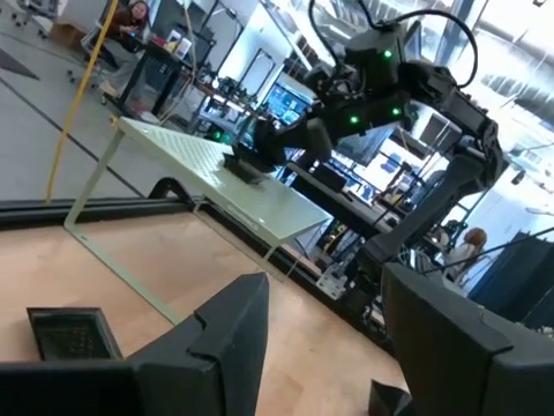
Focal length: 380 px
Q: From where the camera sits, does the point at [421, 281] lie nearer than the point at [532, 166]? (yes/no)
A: yes
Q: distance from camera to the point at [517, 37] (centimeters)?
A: 330
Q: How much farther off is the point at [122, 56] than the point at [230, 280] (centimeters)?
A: 386
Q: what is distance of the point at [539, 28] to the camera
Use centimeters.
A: 306
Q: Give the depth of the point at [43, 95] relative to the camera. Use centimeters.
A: 351
